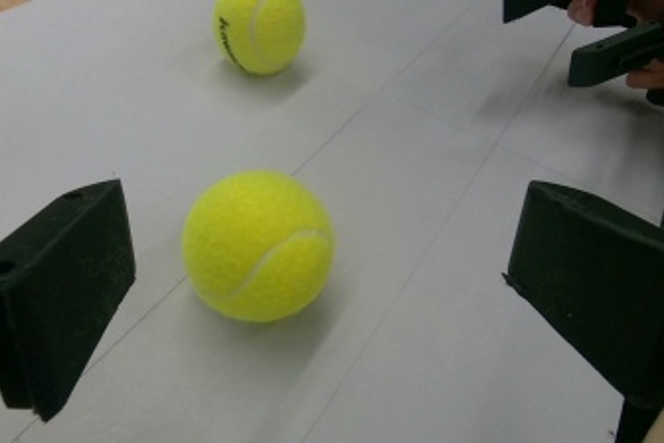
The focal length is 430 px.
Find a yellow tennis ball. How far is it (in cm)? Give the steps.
Position in the image: (257, 240)
Edges: (182, 246), (332, 246)
Apparent size = 332 - 182 = 150 px
True size ~ 6.2 cm
Depth = focal length * true size / apparent size = 430 * 6.2 / 150 = 17.8 cm
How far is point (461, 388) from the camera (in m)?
0.194
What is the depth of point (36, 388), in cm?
6.6
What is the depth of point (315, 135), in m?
0.292
